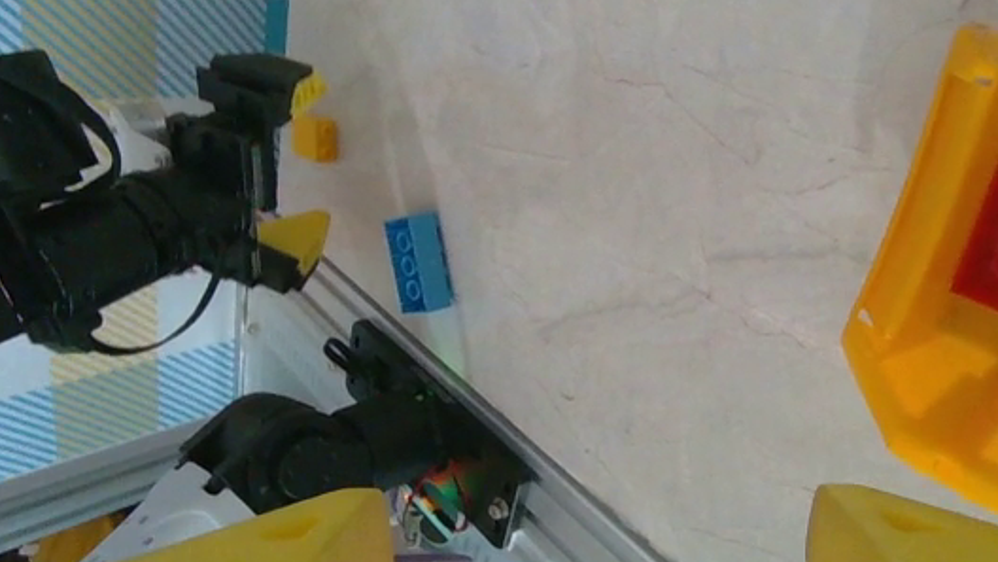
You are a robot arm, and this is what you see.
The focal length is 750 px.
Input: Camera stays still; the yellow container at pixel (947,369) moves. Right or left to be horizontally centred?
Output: left
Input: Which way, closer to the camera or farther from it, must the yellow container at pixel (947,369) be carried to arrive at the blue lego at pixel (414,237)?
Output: farther
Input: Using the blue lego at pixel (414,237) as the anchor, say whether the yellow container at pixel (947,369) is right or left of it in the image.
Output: right
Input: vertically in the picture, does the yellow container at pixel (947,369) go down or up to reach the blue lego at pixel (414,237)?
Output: up
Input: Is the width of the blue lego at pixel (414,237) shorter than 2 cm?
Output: no
